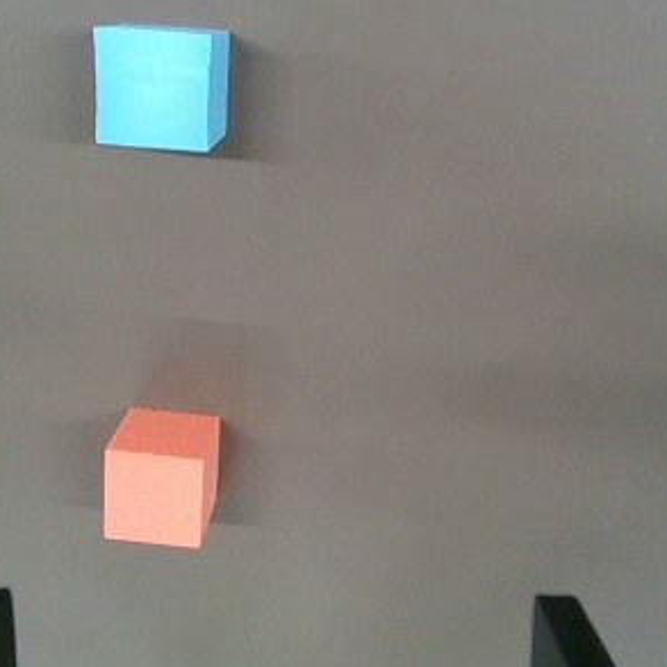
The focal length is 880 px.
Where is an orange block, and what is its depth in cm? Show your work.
Position in the image: (160, 470)
Edges: (153, 543), (167, 412)
Size in the image = √((167 − 153)² + (543 − 412)²) = 132 px
Physical size ≈ 8.2 cm
Distance = focal length × physical size / size in the image = 880 × 8.2 / 132 = 54.7 cm
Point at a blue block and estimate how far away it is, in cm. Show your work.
Position in the image: (160, 73)
Edges: (157, 150), (163, 29)
Size in the image = √((163 − 157)² + (150 − 29)²) = 121 px
Physical size ≈ 6.1 cm
Distance = focal length × physical size / size in the image = 880 × 6.1 / 121 = 44.4 cm
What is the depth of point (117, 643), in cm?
64.4
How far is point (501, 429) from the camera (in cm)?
57.5
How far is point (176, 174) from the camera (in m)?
0.53
